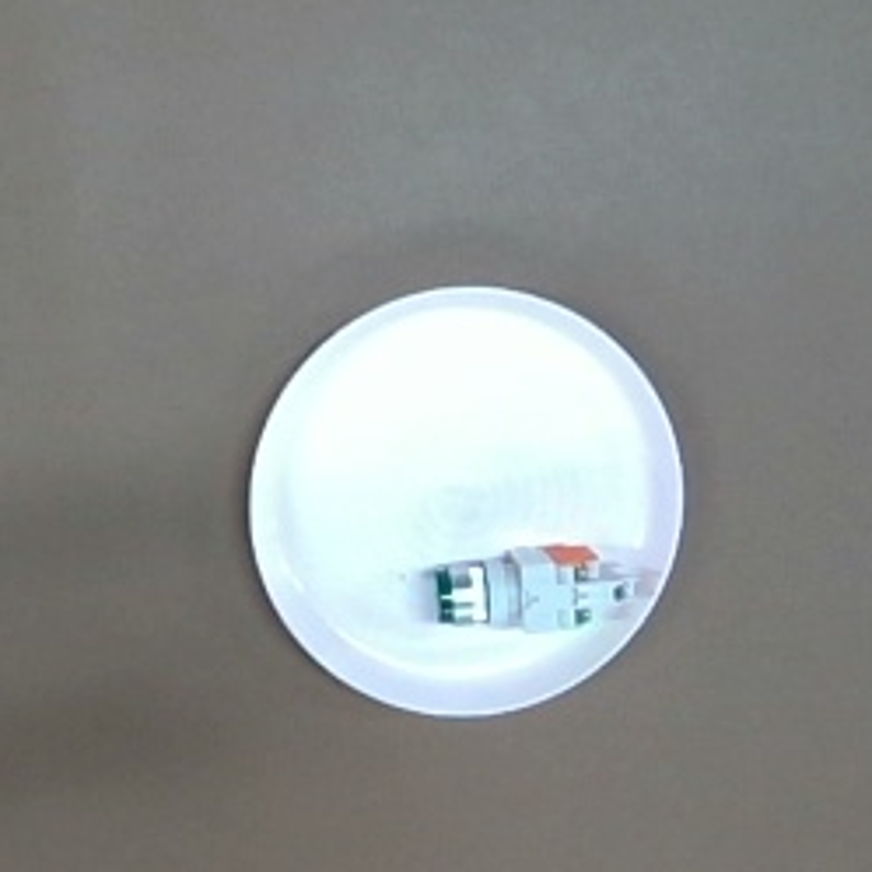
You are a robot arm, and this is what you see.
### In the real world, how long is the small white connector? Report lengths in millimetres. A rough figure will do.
96

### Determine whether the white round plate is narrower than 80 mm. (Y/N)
N.

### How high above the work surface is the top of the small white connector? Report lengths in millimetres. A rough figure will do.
41

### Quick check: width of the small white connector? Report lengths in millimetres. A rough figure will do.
35

